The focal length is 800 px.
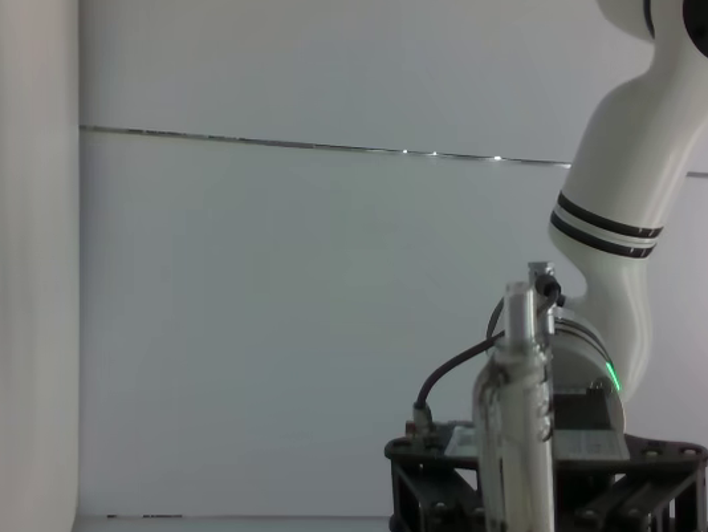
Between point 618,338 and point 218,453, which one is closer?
point 618,338

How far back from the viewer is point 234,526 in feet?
2.712

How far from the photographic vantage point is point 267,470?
0.834m

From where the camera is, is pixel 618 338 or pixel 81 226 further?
pixel 81 226

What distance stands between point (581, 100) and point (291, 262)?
0.311 metres

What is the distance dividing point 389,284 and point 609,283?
379 mm

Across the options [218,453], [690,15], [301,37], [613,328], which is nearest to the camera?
[690,15]

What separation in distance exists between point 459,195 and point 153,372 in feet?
1.137

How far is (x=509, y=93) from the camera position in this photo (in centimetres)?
74.7

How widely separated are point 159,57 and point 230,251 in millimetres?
185

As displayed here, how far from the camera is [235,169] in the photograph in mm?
741

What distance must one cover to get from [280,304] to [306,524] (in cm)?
24.1

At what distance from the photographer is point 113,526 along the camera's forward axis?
81.2 centimetres

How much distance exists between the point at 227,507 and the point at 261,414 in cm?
11.2

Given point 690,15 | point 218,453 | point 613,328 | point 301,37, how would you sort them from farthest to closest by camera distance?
point 218,453 → point 301,37 → point 613,328 → point 690,15

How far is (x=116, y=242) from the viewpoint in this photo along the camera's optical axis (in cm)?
75.2

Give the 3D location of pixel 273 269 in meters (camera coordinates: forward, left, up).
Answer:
(0.773, 0.078, -0.004)

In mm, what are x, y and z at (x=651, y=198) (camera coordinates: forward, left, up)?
(405, -147, 33)

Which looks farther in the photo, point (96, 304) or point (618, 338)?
point (96, 304)

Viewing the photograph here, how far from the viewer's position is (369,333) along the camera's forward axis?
802 mm

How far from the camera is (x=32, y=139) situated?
529 mm

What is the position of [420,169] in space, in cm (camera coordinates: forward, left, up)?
(76.0, -6.3, 9.1)

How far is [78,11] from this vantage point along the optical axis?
68.7cm
